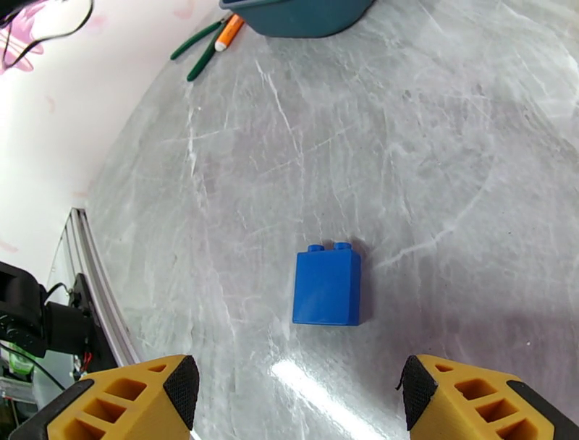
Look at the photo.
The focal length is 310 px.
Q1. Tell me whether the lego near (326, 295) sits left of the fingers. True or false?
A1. false

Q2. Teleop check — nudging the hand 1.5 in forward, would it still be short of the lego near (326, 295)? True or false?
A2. true

